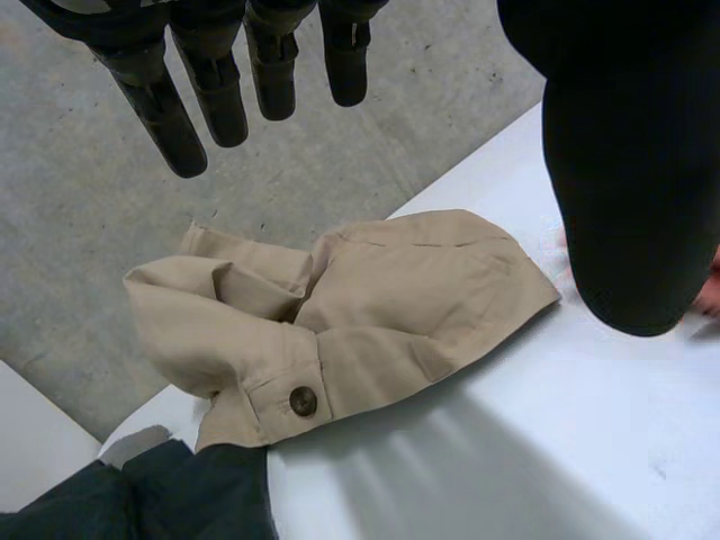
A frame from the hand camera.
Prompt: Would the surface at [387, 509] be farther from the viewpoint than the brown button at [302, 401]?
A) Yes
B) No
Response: B)

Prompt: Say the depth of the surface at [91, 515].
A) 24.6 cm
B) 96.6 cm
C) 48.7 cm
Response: A)

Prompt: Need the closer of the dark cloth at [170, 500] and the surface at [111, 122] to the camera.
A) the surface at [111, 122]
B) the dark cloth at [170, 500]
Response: B)

